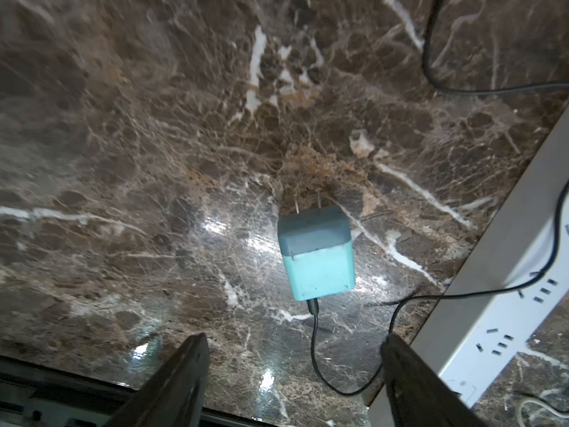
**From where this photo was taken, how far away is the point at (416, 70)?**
131 millimetres

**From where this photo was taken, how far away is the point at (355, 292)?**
174 millimetres

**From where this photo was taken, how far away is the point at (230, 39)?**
126 millimetres

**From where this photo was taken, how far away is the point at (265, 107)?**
136 millimetres

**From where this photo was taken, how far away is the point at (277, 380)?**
199 millimetres

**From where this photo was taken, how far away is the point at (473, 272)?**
157 millimetres

